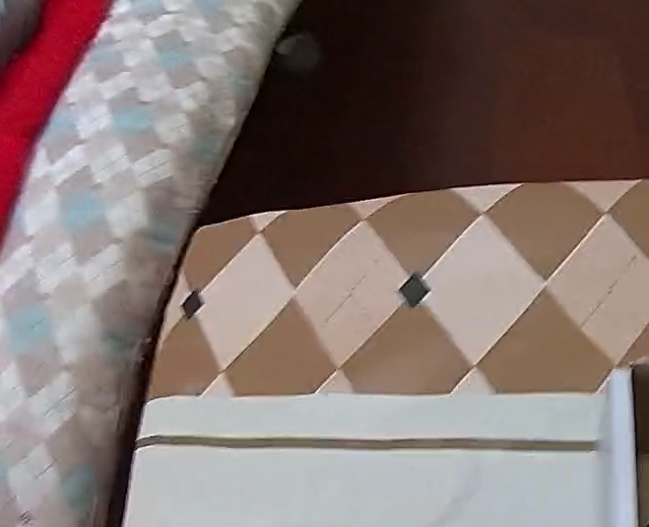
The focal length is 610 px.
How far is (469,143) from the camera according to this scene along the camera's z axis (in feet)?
3.20

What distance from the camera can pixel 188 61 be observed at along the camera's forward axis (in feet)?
1.65

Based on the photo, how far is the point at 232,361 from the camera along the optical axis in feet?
0.95

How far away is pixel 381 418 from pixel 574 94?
3.047 ft

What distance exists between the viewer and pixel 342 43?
4.228 ft

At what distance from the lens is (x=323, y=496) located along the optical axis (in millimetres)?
234

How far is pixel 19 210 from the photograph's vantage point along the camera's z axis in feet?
1.32

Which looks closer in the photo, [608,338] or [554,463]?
[554,463]

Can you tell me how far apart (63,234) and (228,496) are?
0.754 feet

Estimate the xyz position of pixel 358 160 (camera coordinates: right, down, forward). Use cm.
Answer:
(5.2, -17.6, 102.3)

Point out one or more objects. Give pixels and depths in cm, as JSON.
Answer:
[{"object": "checkered table", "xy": [585, 287], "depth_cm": 25.2}]

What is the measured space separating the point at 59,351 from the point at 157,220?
11.4 centimetres

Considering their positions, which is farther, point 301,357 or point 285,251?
point 285,251

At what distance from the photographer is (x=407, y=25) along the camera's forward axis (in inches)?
49.97

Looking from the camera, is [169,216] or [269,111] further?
[269,111]

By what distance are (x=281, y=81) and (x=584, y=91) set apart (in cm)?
60.9

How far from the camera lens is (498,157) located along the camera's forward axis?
939mm

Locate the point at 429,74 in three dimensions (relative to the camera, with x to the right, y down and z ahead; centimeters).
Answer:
(18.1, -37.1, 112.7)
